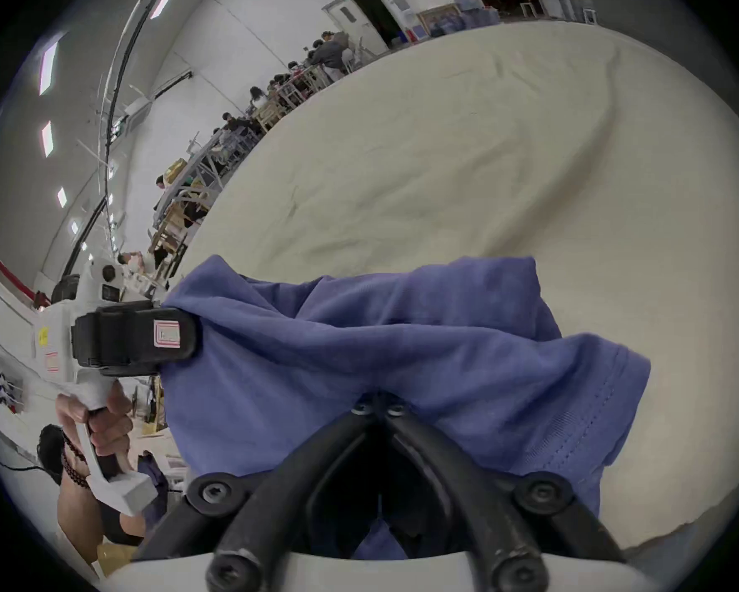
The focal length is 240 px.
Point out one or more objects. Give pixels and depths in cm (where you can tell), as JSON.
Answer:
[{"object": "wide bed sheet", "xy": [454, 154], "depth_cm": 19.9}, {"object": "blue shirt", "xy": [366, 348]}]

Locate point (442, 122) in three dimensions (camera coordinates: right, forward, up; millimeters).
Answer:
(90, 235, 218)

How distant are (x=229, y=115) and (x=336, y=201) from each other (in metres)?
6.178

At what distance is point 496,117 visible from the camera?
7.51 inches

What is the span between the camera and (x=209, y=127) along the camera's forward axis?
6013 millimetres

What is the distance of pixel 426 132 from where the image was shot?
24.0 cm

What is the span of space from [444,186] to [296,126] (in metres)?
0.800

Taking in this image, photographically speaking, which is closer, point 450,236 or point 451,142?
point 450,236

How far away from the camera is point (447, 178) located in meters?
0.189

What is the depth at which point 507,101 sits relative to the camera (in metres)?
0.193

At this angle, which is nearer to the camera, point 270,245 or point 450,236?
point 450,236

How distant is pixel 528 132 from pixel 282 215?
1.136 ft

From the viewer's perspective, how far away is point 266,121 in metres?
3.882

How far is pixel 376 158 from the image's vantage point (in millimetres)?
271

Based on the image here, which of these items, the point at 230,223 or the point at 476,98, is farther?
the point at 230,223

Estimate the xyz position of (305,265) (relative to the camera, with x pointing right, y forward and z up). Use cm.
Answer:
(-6.9, 24.8, 3.3)

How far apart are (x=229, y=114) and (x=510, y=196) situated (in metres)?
6.368

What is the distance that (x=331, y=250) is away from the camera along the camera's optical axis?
234 mm
